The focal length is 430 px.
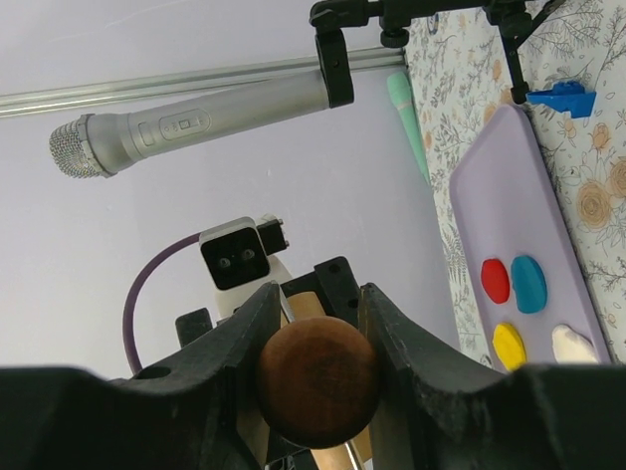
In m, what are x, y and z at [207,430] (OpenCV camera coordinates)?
(-0.015, 0.029, 0.063)

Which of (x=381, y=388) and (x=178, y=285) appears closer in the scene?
(x=381, y=388)

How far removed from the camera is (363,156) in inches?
33.03

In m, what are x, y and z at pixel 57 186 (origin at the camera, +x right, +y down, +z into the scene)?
(-0.478, -0.090, 0.810)

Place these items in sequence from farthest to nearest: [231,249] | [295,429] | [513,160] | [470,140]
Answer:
[470,140], [513,160], [231,249], [295,429]

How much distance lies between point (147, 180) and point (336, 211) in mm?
361

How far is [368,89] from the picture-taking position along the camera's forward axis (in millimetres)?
854

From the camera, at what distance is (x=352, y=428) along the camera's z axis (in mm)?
88

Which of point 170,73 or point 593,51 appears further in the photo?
point 170,73

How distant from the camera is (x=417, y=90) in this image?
2.409 feet

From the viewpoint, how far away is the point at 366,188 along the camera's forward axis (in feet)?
2.730

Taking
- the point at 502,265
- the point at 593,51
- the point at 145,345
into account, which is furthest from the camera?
the point at 145,345

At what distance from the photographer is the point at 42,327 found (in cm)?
78.5

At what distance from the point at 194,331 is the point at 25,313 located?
695 millimetres

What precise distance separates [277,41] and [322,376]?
0.843 m

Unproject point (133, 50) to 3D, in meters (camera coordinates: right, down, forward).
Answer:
(-0.337, -0.348, 0.817)

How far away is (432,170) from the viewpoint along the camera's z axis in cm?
71.7

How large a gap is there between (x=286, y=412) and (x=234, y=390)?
0.046 ft

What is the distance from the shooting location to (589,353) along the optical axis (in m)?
0.362

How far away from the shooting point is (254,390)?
0.098 m

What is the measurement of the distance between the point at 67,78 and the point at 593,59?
33.52 inches

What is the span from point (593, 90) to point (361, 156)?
53.0cm

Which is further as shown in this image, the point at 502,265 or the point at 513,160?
the point at 502,265
